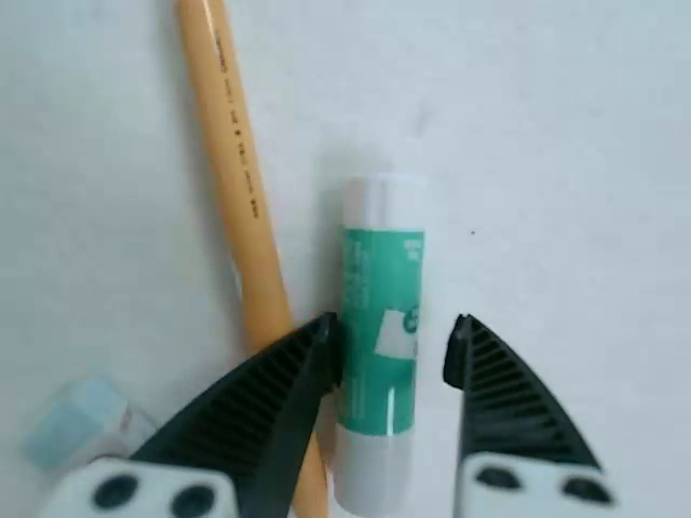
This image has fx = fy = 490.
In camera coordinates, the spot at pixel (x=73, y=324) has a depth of 12.9 cm.
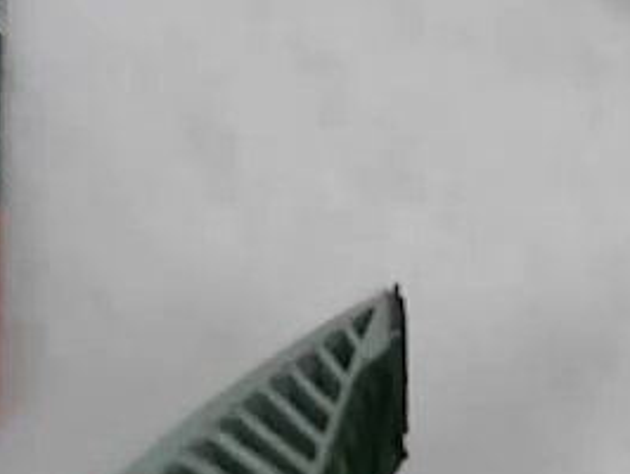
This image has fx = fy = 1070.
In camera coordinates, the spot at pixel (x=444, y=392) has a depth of 18.8 cm.
